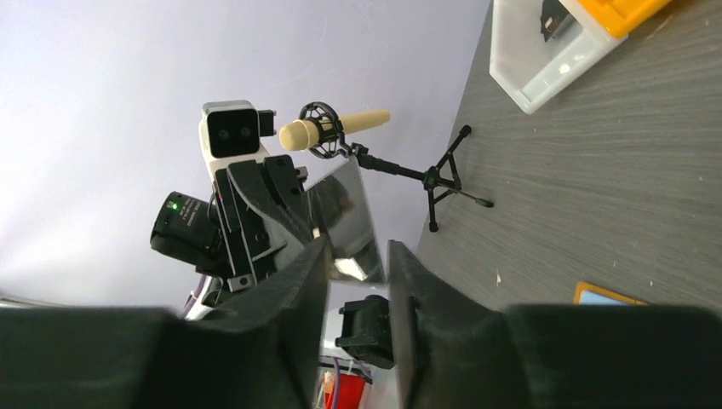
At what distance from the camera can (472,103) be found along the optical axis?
2.191 ft

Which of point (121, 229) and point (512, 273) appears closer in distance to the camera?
point (512, 273)

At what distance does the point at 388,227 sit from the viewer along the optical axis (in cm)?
83.3

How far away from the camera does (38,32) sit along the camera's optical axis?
0.661 m

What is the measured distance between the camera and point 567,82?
0.367 meters

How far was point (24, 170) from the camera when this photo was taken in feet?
2.340

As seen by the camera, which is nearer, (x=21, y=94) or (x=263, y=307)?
(x=263, y=307)

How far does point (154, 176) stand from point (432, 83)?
59.9 cm

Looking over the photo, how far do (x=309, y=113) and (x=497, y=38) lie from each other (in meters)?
0.305

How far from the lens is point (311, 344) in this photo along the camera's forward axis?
0.097m

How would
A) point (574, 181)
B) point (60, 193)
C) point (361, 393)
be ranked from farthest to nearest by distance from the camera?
point (361, 393) > point (60, 193) > point (574, 181)

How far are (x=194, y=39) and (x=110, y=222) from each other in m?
0.410

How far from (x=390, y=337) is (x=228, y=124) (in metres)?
0.350

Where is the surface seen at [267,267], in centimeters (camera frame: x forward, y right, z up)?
(27.0, -7.0, -4.5)

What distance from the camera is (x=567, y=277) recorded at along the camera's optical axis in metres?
0.341

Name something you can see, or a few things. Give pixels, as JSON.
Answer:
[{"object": "glossy card", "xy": [349, 221]}]

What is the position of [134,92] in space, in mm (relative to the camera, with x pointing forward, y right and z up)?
(702, -441, 218)

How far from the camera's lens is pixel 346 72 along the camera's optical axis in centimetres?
73.8
